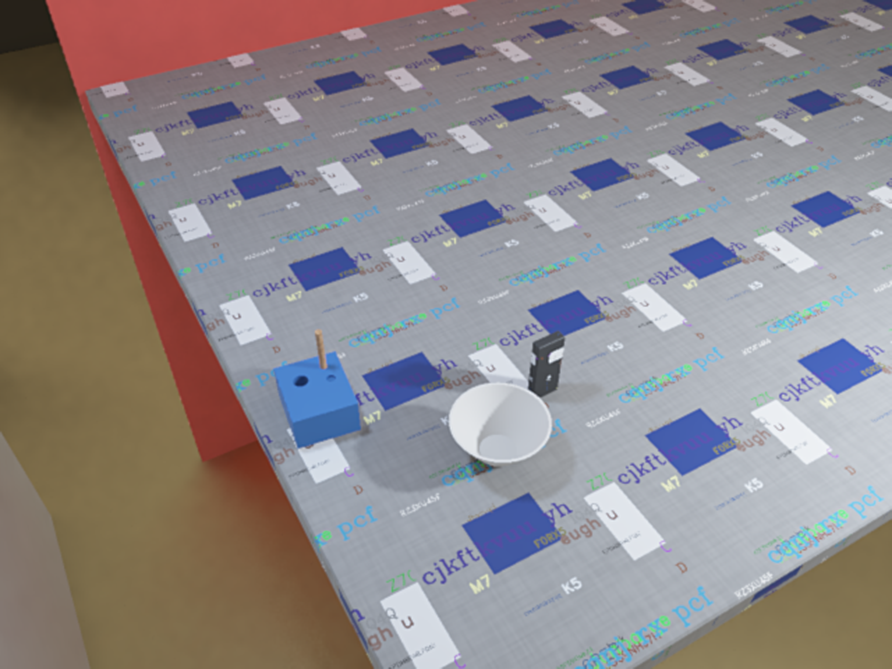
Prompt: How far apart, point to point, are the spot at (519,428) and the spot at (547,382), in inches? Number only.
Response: 2.3

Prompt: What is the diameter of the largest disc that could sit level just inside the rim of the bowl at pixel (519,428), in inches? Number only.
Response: 3.3

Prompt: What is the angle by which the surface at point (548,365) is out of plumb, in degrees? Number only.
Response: 0

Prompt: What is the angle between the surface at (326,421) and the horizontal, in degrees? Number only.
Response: 90

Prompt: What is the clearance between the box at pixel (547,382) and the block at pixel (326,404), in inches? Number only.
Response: 6.3

